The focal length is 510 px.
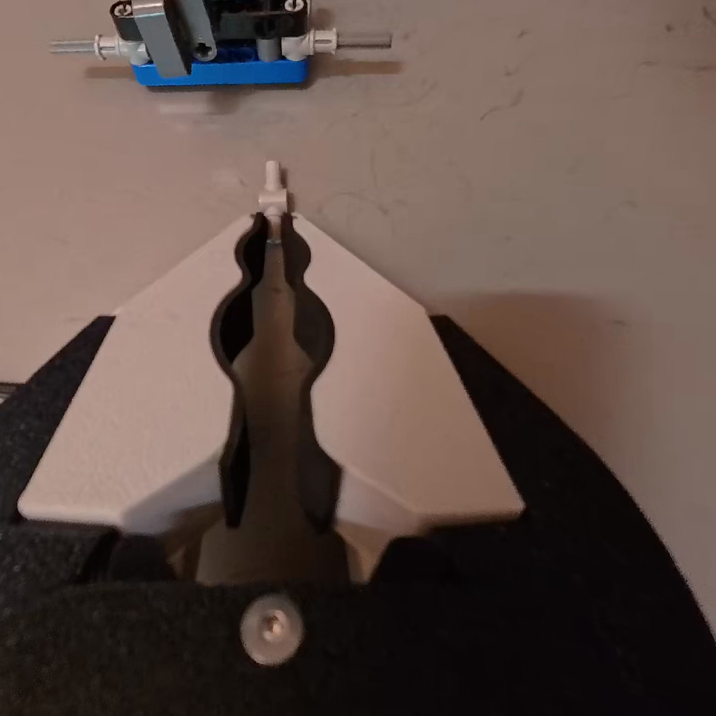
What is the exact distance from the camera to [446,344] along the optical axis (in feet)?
0.312

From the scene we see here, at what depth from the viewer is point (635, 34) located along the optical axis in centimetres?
16.1

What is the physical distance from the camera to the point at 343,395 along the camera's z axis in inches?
3.28

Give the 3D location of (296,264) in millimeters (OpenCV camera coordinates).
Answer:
(-16, -23, 121)

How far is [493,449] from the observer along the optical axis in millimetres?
79

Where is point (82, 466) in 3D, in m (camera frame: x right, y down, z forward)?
(-0.037, 0.014, 0.068)

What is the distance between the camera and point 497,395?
0.087m

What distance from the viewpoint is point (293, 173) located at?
14.9cm

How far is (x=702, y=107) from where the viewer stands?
16.0 cm

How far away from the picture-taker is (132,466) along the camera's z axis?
69 millimetres

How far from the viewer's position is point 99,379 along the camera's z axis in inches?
3.11

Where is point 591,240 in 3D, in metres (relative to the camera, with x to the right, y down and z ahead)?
(0.064, -0.035, 0.154)
